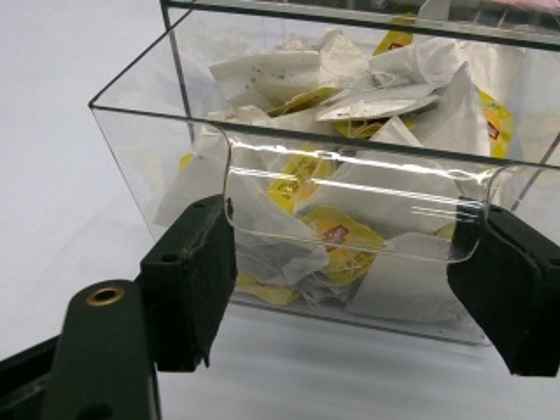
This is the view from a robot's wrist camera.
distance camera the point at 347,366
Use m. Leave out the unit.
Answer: 0.160
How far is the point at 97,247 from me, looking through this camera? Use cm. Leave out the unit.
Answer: 20.6
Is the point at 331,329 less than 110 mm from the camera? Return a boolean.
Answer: False
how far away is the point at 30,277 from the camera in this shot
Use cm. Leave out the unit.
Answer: 19.5
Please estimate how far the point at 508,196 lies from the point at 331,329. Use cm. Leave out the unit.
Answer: 10.8
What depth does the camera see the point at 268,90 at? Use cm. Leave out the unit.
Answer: 14.5
